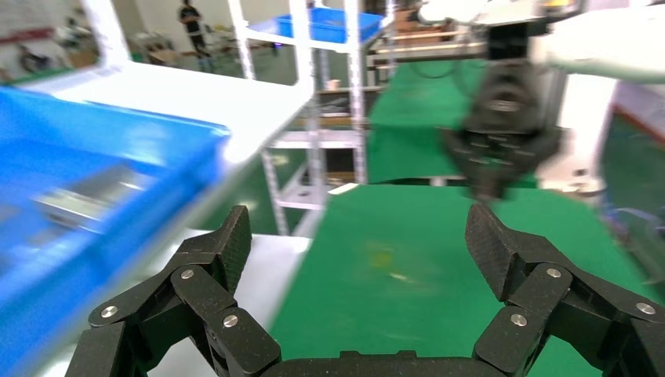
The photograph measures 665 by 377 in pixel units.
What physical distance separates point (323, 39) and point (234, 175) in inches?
40.11

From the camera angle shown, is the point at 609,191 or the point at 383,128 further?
the point at 609,191

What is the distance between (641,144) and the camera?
2.591 metres

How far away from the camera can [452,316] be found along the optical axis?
1.656ft

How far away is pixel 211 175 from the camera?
37.7 cm

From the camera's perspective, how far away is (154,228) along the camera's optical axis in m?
0.309

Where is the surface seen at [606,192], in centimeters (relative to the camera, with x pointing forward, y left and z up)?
(211.8, -171.1, 0.0)

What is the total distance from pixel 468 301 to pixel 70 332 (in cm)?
49.1

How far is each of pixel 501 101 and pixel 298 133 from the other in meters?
1.208

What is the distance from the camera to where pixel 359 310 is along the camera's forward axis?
20.79 inches

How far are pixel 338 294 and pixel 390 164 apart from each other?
827 millimetres

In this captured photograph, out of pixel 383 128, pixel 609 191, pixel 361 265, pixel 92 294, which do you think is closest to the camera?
pixel 92 294

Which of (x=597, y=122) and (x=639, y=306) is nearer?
(x=639, y=306)

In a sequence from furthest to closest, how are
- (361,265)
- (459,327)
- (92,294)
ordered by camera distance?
(361,265) → (459,327) → (92,294)

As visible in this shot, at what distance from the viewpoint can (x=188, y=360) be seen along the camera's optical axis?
23.70 inches

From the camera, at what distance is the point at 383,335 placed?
487mm

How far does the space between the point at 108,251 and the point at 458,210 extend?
63.8cm

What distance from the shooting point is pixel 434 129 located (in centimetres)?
120.2

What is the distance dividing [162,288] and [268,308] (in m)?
0.618

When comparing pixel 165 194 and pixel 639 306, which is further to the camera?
pixel 165 194

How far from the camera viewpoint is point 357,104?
4.495ft

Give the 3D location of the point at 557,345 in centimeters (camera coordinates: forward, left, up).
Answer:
(45.2, -30.0, -20.5)

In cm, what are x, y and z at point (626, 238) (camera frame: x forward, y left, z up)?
(177.3, -153.9, -23.9)
